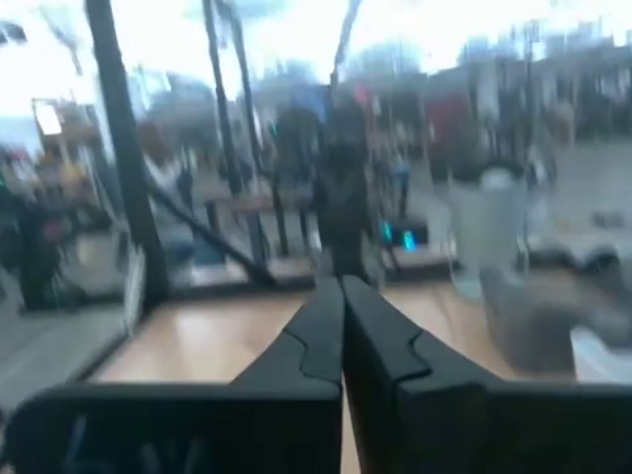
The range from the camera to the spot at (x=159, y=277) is 77.2 centimetres.
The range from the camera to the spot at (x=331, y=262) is 74.6 centimetres.
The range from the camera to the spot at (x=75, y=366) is 56.5 centimetres.
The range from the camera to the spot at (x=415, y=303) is 67.1 centimetres.
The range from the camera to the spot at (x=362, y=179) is 59.9 centimetres.
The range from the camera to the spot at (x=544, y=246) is 77.9 centimetres.
